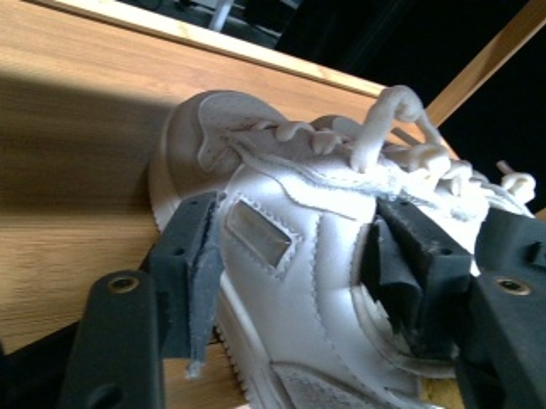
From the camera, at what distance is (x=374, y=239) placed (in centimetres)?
8.9

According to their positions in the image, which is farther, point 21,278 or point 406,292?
point 21,278

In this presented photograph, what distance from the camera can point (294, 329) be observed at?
0.334 ft

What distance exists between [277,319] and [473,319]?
53mm

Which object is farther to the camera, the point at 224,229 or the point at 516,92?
the point at 516,92

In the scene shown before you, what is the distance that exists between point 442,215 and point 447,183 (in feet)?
0.060

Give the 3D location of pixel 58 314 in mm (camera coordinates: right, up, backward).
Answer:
(-63, -32, -107)

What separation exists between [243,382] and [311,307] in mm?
40

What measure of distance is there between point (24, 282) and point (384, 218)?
0.342 feet

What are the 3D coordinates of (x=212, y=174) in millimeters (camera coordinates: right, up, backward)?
(-17, 8, -105)

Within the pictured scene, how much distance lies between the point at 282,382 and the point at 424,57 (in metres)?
1.454

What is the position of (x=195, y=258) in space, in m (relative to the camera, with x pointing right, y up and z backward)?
(-0.016, -0.011, -0.074)

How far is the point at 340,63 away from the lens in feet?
4.981

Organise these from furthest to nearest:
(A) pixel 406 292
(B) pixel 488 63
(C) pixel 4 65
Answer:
(B) pixel 488 63
(C) pixel 4 65
(A) pixel 406 292

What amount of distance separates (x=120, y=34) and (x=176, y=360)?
180 millimetres

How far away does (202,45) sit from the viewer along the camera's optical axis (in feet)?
0.795

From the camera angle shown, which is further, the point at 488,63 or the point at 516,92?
the point at 516,92

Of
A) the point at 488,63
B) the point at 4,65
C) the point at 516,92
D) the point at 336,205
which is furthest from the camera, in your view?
the point at 516,92

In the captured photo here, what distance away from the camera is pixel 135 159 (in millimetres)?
158

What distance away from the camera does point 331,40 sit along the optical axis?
1.489 m

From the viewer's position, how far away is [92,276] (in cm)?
11.8

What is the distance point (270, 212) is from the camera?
0.312 ft

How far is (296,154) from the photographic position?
113 millimetres
